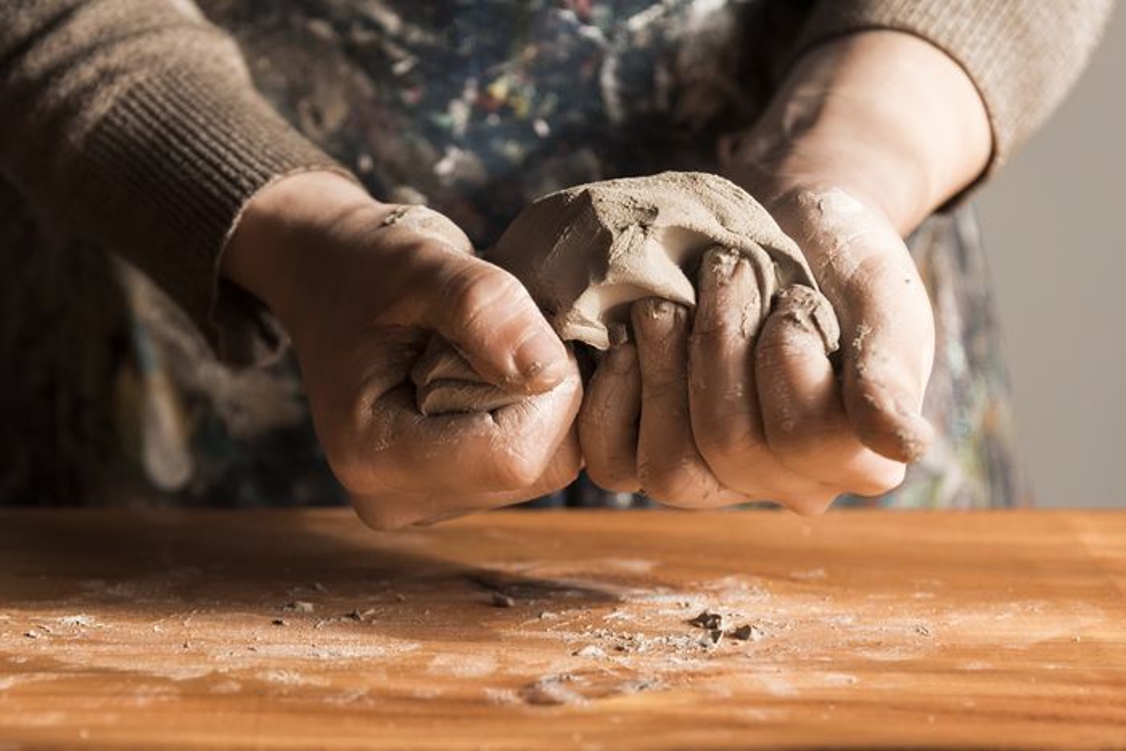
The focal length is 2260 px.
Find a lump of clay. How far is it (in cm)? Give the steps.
Pixel: (621, 266)
Edges: (412, 375), (766, 211)
Size in pixels = sqrt((766 - 412)^2 + (375 - 211)^2) = 390 px
Actual size ≈ 12.0 cm
Depth = focal length * actual size / size in pixels = 2260 * 12.0 / 390 = 69.5 cm
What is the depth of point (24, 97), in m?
0.84
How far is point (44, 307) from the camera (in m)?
0.98
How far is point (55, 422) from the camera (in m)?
0.99
